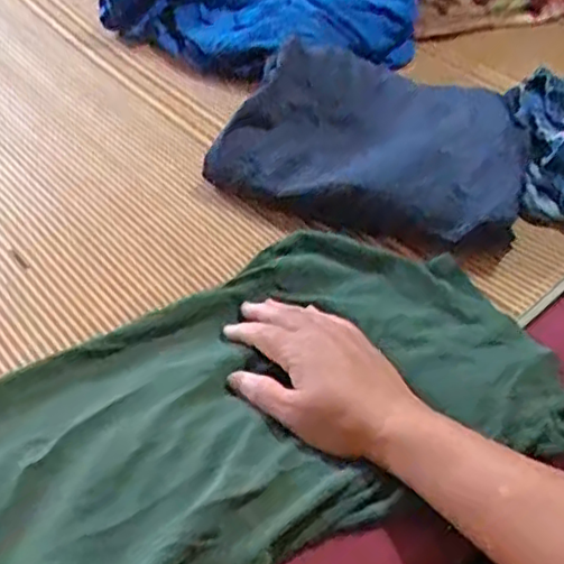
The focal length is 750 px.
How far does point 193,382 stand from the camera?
53.5cm

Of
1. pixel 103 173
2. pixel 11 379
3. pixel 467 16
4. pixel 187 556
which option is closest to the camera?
pixel 187 556

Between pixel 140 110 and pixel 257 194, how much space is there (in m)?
0.232

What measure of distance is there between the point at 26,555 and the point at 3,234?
0.320 meters

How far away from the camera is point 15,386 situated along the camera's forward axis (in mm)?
515

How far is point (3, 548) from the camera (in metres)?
0.436

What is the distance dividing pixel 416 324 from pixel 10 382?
11.97 inches

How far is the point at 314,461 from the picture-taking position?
0.491 meters

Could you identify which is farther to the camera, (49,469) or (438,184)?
(438,184)

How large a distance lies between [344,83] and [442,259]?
24.9cm

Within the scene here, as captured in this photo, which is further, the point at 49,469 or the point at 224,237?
the point at 224,237

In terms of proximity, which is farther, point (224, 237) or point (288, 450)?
point (224, 237)

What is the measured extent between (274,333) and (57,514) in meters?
0.187

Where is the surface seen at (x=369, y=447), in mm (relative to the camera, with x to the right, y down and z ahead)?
(56, 106, 483)

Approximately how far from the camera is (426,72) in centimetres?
104.9

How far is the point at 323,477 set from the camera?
0.482m

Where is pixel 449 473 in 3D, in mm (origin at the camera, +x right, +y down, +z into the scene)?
(101, 115, 453)

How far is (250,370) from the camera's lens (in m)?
0.548

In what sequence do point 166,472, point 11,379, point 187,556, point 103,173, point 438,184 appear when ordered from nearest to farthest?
point 187,556
point 166,472
point 11,379
point 438,184
point 103,173

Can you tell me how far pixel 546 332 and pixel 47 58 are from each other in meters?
0.668

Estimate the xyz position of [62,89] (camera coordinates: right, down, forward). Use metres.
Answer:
(-0.256, -0.225, 0.879)

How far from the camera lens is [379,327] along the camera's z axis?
599 millimetres

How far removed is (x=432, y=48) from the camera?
1.017 meters
